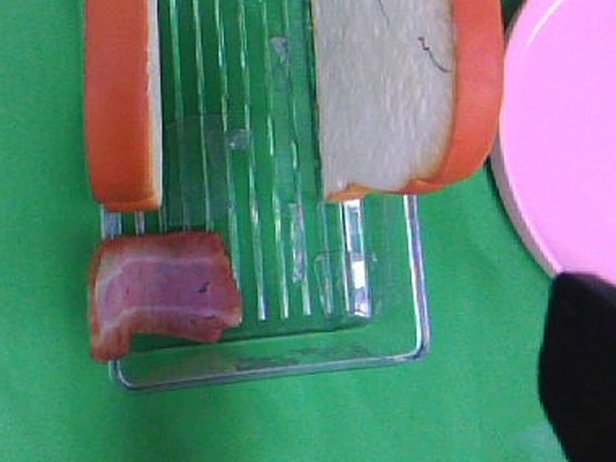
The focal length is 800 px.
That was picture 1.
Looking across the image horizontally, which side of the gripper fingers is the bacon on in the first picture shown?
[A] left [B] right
[A]
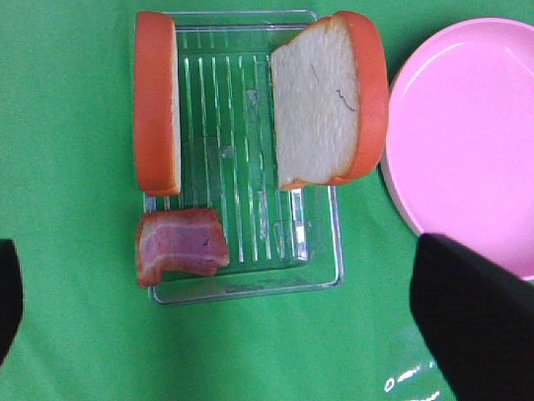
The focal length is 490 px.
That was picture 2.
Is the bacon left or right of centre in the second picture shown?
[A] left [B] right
[A]
